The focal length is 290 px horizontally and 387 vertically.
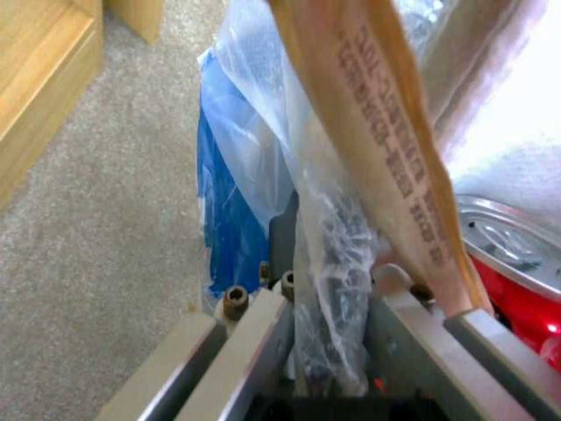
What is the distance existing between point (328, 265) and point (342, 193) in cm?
1.8

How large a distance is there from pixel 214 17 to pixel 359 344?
60.8 centimetres

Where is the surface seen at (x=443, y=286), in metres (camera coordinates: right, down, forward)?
(0.057, 0.020, 0.098)

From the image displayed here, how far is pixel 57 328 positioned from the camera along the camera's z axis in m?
0.35

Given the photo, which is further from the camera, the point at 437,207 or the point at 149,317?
the point at 149,317

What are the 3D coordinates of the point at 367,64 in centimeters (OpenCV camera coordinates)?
(2.1, -2.6, 6.6)

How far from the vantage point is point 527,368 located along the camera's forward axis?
0.07 m

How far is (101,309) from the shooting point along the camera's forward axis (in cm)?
37.7

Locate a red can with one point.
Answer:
[514, 293]

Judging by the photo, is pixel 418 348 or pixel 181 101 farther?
pixel 181 101

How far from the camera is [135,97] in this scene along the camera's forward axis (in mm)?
467

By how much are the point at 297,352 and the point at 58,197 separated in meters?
0.42

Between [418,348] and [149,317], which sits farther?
[149,317]

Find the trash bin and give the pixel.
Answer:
(234, 223)

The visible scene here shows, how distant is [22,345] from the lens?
332mm

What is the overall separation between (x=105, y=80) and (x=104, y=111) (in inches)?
1.58

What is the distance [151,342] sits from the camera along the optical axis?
393 millimetres

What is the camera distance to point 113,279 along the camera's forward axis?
39.2 centimetres

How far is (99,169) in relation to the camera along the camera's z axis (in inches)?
16.53

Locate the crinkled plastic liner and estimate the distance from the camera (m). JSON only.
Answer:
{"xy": [333, 263], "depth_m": 0.090}
